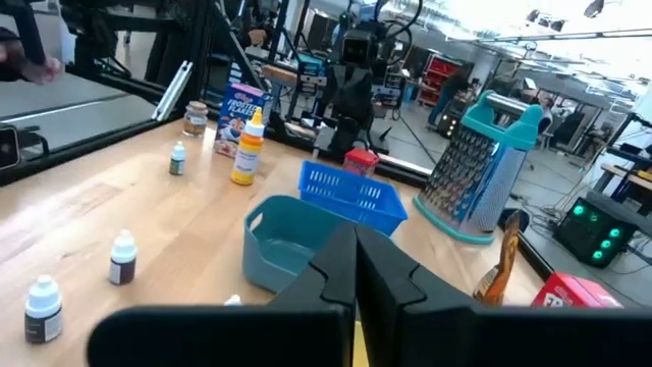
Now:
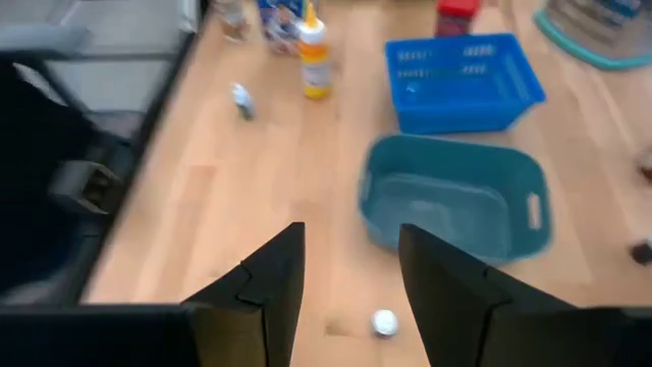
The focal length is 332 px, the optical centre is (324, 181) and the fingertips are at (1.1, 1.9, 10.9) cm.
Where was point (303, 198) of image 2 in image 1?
[193, 232]
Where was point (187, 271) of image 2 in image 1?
[34, 245]
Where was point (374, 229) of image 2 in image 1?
[255, 248]
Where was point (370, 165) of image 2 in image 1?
[263, 209]
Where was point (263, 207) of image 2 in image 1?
[153, 224]
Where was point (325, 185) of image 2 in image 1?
[219, 230]
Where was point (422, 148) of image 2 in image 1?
[310, 214]
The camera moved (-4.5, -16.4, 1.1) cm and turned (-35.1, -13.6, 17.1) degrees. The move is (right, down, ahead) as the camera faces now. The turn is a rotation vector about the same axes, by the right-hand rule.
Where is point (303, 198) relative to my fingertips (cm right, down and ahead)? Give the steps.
In image 1: (193, 232)
Lens distortion: small
With the camera's turn undone = (193, 232) rotated by (35.1, 13.6, -17.1) degrees = (262, 49)
Shift in y = 49 − 198 = -149 px
Pixels from centre = 49 − 181 = -132 px
Depth = (focal length × move down − pixels from centre × move ahead) ÷ shift = (332 × (-16.4) − (-132) × 1.1) ÷ (-149) = (-5444.8 − (-145.2)) ÷ (-149) = -5299.6 ÷ (-149) = 35.6 cm
Right of the camera = (x − centre x) × depth ÷ focal length = (303 − 324) × 35.6 ÷ 332 = -2.3 cm
Down from the camera = (y − centre y) × depth ÷ focal length = (198 − 181) × 35.6 ÷ 332 = 1.8 cm
From the fingertips = (right, down, depth) − fingertips = (-2.3, 1.8, 35.6) − (1.1, 1.9, 10.9) = (-3.4, -0.1, 24.7) cm
Between the fingers? no
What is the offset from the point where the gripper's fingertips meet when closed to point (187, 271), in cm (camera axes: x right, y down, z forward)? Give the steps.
In image 1: (34, 245)
Lens distortion: small
With the camera's turn undone = (34, 245) rotated by (35.1, 13.6, -17.1) degrees = (148, 105)
Shift in y = 105 − 271 = -166 px
Pixels from centre = 105 − 181 = -76 px
Depth = (focal length × move down − pixels from centre × move ahead) ÷ shift = (332 × (-16.4) − (-76) × 1.1) ÷ (-166) = (-5444.8 − (-83.6)) ÷ (-166) = -5361.2 ÷ (-166) = 32.3 cm
Right of the camera = (x − centre x) × depth ÷ focal length = (187 − 324) × 32.3 ÷ 332 = -13.3 cm
Down from the camera = (y − centre y) × depth ÷ focal length = (271 − 181) × 32.3 ÷ 332 = 8.8 cm
From the fingertips = (right, down, depth) − fingertips = (-13.3, 8.8, 32.3) − (1.1, 1.9, 10.9) = (-14.4, 6.9, 21.4) cm
Between the fingers? no
